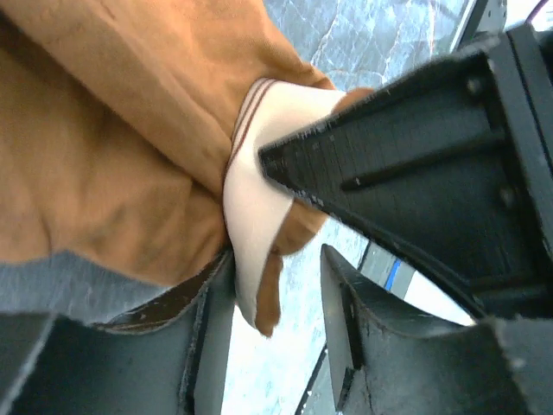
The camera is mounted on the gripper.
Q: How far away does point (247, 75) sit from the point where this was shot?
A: Roughly 13.2 centimeters.
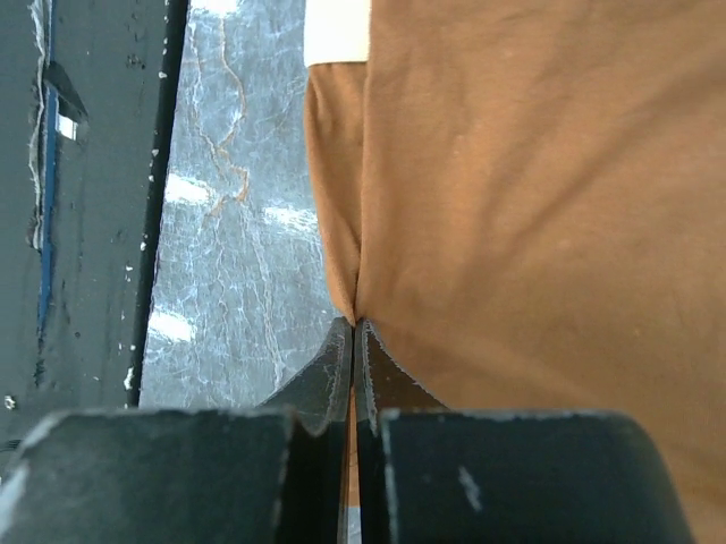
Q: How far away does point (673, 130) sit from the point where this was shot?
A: Roughly 12.7 centimeters.
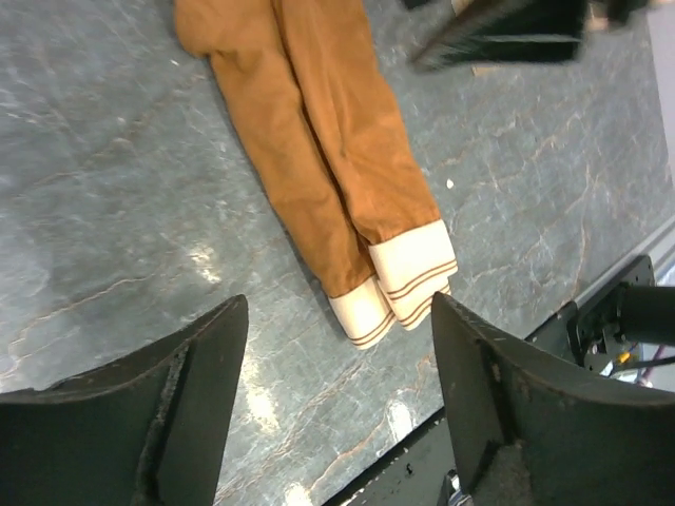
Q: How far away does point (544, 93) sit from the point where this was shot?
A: Roughly 38.8 centimeters.
